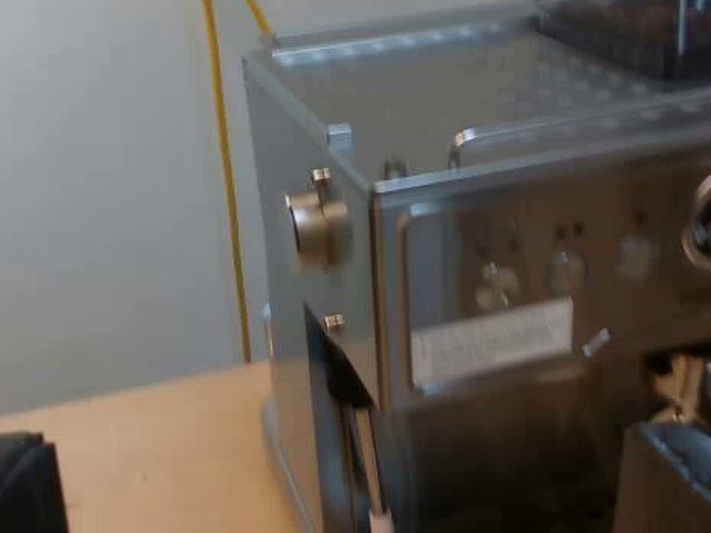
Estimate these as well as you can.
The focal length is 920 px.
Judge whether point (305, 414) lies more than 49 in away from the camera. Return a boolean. False
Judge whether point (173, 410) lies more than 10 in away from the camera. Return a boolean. True
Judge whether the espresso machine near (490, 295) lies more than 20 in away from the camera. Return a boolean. False
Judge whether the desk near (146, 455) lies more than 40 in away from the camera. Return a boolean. False
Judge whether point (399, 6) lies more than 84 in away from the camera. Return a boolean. False
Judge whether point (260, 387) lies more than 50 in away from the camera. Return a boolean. False
